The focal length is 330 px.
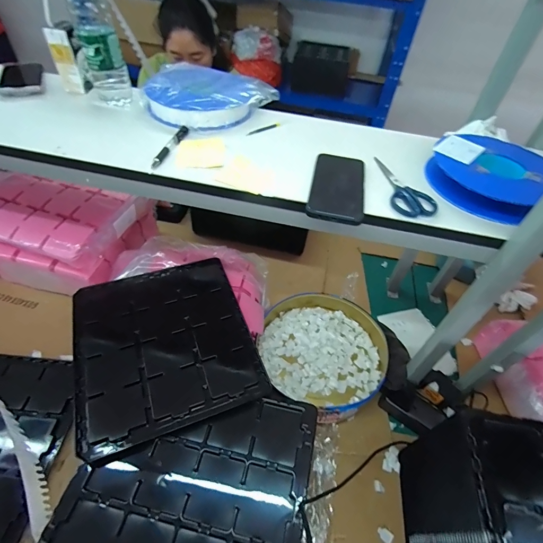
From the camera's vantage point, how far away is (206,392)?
0.616 m

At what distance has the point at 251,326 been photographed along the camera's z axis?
29.50 inches

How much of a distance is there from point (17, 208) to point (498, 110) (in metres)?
1.051

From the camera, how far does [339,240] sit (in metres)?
1.092

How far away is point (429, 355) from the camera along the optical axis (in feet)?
2.060

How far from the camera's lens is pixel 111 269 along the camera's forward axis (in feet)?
2.829

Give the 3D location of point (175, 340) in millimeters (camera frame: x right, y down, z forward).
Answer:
(-199, 143, 678)

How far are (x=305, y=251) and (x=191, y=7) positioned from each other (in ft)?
2.452

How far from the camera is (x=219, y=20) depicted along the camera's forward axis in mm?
1997

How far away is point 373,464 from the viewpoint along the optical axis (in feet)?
2.180

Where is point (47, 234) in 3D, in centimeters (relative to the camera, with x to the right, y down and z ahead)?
(-49.5, -8.3, 72.1)

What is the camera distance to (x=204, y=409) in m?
0.598

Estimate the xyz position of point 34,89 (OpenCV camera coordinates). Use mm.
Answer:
(-459, -353, 630)

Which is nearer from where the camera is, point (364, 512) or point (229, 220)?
point (364, 512)

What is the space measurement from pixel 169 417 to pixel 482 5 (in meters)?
2.649

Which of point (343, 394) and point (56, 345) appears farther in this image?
point (56, 345)

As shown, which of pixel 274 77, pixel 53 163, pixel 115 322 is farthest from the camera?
pixel 274 77

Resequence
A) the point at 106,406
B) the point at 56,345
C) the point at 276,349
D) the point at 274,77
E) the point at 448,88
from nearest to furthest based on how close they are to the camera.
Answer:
the point at 106,406, the point at 276,349, the point at 56,345, the point at 274,77, the point at 448,88

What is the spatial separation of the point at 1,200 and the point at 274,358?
76.0 cm

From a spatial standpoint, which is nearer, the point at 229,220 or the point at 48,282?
the point at 48,282

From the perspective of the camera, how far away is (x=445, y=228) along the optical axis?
1.533 feet

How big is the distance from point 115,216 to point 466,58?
2.432 m

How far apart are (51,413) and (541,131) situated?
44.62 inches
